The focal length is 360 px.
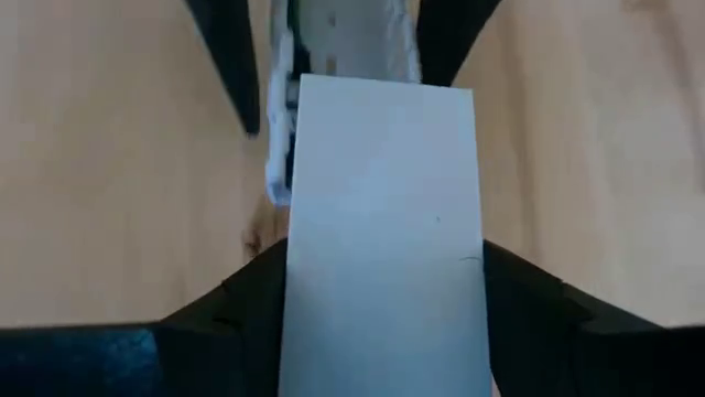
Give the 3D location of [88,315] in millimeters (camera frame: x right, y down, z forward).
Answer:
(-96, 43, 131)

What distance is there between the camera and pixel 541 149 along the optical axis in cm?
18.1

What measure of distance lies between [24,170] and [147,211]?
0.047 m

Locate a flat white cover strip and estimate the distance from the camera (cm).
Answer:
[379,231], 8.8 cm

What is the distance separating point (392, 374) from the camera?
8.1 cm

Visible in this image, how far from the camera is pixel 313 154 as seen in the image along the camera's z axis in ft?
0.301

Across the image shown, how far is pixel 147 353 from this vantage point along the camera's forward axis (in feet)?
0.131

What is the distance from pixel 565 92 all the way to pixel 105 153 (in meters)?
0.223

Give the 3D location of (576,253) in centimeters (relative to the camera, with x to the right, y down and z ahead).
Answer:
(11.0, 2.6, 17.3)

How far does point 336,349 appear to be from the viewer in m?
0.081

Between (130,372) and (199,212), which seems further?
(199,212)

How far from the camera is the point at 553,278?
0.263 ft

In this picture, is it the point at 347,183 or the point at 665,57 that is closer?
the point at 347,183

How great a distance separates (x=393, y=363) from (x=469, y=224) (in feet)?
0.127

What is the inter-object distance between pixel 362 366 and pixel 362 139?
0.055 m

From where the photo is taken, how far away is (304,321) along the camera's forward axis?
8.2cm

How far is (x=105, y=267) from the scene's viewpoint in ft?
0.441
